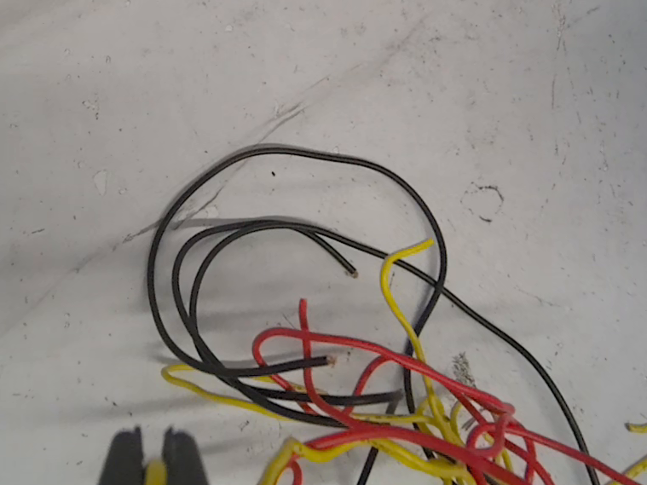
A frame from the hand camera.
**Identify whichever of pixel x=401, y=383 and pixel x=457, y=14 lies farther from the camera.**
Pixel x=457, y=14

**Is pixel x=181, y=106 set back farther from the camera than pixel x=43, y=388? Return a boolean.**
True

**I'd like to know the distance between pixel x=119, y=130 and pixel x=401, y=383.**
6.9 inches

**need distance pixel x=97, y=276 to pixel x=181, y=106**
3.6 inches

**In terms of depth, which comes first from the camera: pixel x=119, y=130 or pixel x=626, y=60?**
Pixel x=119, y=130

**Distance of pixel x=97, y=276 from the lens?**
9.9 inches

